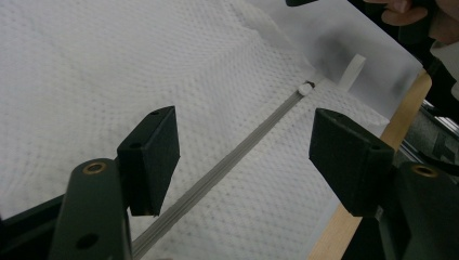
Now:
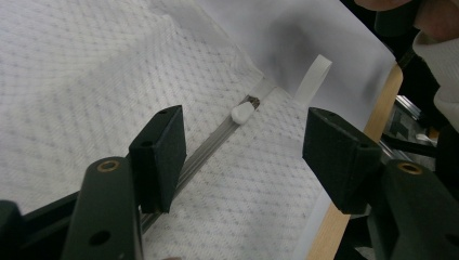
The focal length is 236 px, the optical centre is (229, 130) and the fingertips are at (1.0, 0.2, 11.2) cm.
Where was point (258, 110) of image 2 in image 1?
[315, 90]
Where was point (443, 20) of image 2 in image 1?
[448, 30]
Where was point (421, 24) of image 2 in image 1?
[434, 34]
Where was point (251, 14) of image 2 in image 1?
[306, 30]
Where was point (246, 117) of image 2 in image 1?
[307, 92]
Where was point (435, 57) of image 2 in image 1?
[447, 57]
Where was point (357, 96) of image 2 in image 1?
[387, 92]
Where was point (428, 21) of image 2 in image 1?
[438, 31]
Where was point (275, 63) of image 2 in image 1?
[323, 64]
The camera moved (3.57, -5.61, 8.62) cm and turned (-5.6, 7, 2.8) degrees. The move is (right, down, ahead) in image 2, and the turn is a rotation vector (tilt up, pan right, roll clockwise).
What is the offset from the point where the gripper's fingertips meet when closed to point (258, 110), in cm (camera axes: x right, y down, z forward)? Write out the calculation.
Match in image 1: (315, 90)
Lens distortion: small
With the camera's turn undone = (315, 90) rotated by (5.6, -7, -2.8) degrees = (283, 64)
Parallax in y = 64 - 110 = -46 px
Pixels from centre = 64 - 130 = -66 px
Depth = (focal length × move down - pixels from centre × move ahead) / parallax = (236 × (-5.61) - (-66) × 8.62) / (-46) = (-1323.96 - (-568.92)) / (-46) = -755.04 / (-46) = 16.4 cm
Right of the camera = (x - centre x) × depth / focal length = (258 - 229) × 16.4 / 236 = 2.0 cm
Down from the camera = (y - centre y) × depth / focal length = (110 - 130) × 16.4 / 236 = -1.4 cm
From the fingertips = (right, down, depth) - fingertips = (2.0, -1.4, 16.4) - (1.0, 0.2, 11.2) = (1.0, -1.6, 5.2) cm
Between the fingers? no
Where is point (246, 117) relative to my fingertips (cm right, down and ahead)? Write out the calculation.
Match in image 1: (307, 92)
Lens distortion: small
With the camera's turn undone = (307, 92) rotated by (5.6, -7, -2.8) degrees = (275, 66)
Parallax in y = 66 - 117 = -51 px
Pixels from centre = 66 - 130 = -64 px
Depth = (focal length × move down - pixels from centre × move ahead) / parallax = (236 × (-5.61) - (-64) × 8.62) / (-51) = (-1323.96 - (-551.68)) / (-51) = -772.28 / (-51) = 15.1 cm
Right of the camera = (x - centre x) × depth / focal length = (246 - 229) × 15.1 / 236 = 1.1 cm
Down from the camera = (y - centre y) × depth / focal length = (117 - 130) × 15.1 / 236 = -0.8 cm
From the fingertips = (right, down, depth) - fingertips = (1.1, -0.8, 15.1) - (1.0, 0.2, 11.2) = (0.1, -1.0, 3.9) cm
Between the fingers? no
